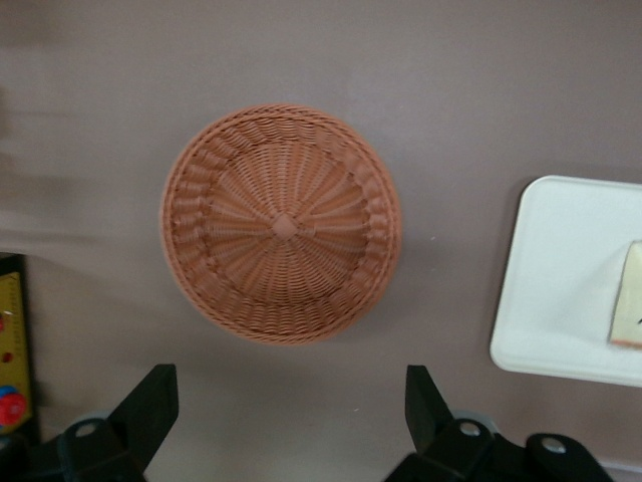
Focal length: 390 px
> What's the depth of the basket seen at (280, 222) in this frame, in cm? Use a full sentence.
The basket seen at (280, 222) sits 51.3cm from the camera.
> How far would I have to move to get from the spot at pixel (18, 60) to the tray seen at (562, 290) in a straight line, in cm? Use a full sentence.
The spot at pixel (18, 60) and the tray seen at (562, 290) sit about 77.7cm from each other.
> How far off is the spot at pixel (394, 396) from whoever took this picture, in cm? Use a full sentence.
The distance between the lens and the spot at pixel (394, 396) is 56.4cm.
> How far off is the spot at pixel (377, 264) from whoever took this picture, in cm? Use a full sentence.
The spot at pixel (377, 264) has a depth from the camera of 48.3cm.
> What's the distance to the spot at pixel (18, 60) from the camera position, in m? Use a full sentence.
From the viewpoint of this photo, the spot at pixel (18, 60) is 0.506m away.
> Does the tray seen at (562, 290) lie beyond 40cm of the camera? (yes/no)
yes
